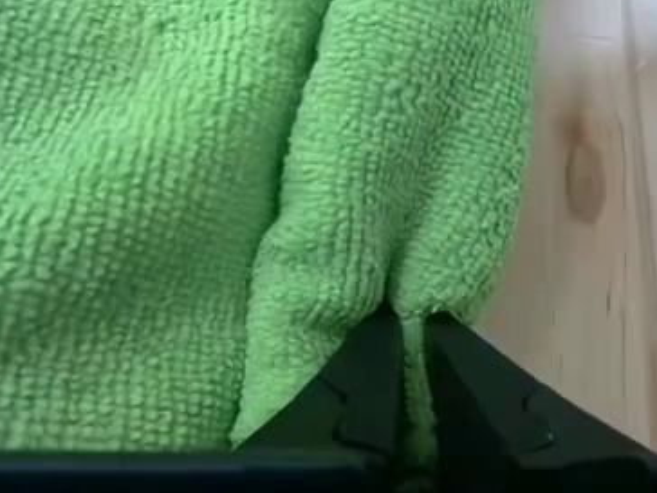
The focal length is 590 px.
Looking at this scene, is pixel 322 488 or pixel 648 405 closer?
pixel 322 488

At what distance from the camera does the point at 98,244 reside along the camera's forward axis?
0.093m

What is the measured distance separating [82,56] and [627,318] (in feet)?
0.414

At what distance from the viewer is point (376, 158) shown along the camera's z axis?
0.104m

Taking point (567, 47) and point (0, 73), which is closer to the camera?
point (0, 73)

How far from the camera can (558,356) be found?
0.382 feet

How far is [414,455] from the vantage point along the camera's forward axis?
0.091 metres

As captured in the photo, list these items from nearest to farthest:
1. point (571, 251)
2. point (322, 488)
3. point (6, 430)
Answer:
point (322, 488) → point (6, 430) → point (571, 251)

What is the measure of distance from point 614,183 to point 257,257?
8.9 cm

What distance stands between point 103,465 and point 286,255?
0.220 ft

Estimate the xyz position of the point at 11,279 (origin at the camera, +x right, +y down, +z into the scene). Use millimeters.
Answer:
(-46, 5, 88)

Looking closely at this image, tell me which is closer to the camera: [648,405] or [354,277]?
[354,277]

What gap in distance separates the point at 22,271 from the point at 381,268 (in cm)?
5.6

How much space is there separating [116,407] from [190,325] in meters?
0.017

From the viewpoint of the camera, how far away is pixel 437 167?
0.365 feet

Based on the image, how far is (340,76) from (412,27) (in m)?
0.018

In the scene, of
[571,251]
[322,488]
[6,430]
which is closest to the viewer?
[322,488]

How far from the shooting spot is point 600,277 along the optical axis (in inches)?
5.04

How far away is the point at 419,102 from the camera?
0.358ft

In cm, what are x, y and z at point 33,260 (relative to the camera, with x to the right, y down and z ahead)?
(-4.4, 0.2, 8.9)

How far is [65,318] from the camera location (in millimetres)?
92

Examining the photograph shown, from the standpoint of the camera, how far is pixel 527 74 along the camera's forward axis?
120 mm

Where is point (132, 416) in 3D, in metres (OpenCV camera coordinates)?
(-0.031, 0.027, 0.094)
